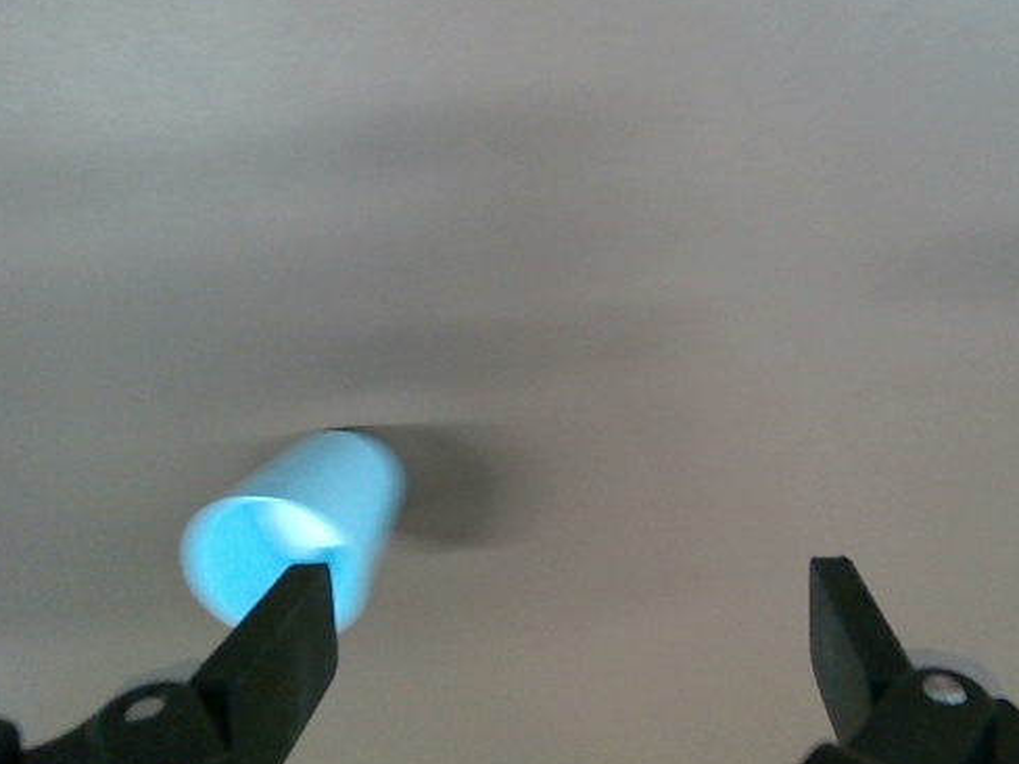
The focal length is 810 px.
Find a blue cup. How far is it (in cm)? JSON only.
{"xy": [324, 502], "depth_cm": 36.3}
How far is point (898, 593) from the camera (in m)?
0.435
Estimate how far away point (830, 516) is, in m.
0.424
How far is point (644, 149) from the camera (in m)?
0.373
